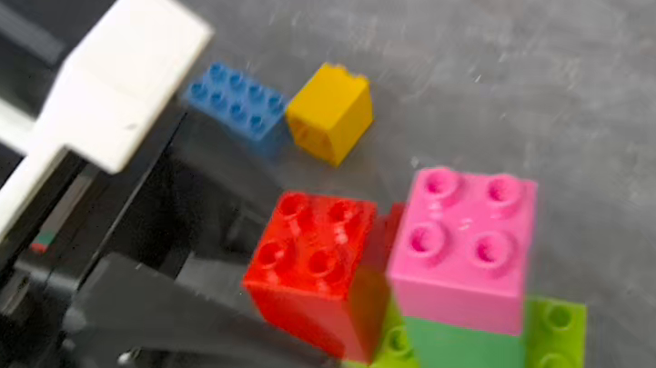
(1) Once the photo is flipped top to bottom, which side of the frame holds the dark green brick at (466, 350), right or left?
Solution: right
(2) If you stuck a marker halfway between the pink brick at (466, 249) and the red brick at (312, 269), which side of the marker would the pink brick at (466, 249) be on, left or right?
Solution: right
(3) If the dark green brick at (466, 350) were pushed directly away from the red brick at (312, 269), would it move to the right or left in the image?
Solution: right
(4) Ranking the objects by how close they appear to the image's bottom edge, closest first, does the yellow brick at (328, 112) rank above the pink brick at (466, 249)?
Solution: no
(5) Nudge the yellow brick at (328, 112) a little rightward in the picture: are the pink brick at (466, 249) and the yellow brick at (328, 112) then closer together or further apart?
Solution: closer together
